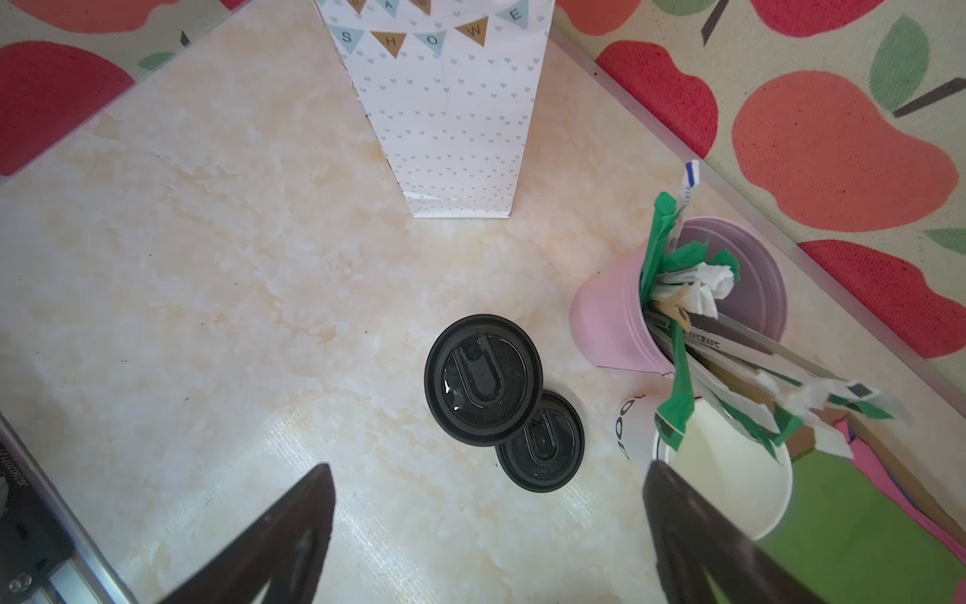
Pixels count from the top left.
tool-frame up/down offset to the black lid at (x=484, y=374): Down: 2.8 inches.
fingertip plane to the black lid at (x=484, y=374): 5.0 inches.
